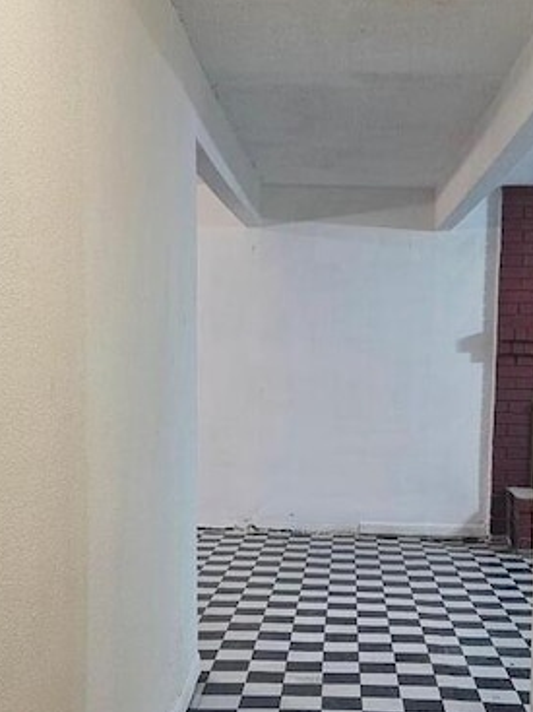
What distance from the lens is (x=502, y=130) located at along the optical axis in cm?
397

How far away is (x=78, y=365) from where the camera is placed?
6.83ft

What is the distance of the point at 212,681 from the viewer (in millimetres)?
3835

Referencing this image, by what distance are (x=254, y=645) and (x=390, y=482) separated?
289 centimetres

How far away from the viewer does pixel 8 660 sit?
5.32 ft

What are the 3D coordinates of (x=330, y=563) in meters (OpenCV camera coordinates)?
(0.42, 1.37, 6.07)

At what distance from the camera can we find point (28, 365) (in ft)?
5.76

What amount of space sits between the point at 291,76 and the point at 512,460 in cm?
381

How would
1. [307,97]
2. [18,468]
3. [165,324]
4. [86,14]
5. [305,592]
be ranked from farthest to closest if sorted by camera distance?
1. [305,592]
2. [307,97]
3. [165,324]
4. [86,14]
5. [18,468]

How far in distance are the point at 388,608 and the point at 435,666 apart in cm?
97

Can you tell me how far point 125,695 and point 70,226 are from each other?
4.23 feet

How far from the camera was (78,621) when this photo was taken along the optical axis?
206 centimetres

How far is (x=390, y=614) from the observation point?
487 cm

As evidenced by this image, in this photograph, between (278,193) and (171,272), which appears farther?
(278,193)

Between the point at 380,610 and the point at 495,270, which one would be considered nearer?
the point at 380,610

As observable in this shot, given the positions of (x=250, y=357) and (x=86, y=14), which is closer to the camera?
(x=86, y=14)

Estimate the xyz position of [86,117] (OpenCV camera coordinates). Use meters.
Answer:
(-0.39, -0.51, 2.17)

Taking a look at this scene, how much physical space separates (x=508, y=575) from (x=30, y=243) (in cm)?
472

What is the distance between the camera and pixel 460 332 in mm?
6926

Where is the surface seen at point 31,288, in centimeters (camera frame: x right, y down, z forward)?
(-42, -12, 178)

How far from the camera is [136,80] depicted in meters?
2.68

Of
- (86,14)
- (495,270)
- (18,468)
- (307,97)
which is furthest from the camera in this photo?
(495,270)

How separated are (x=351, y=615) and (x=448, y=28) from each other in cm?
289
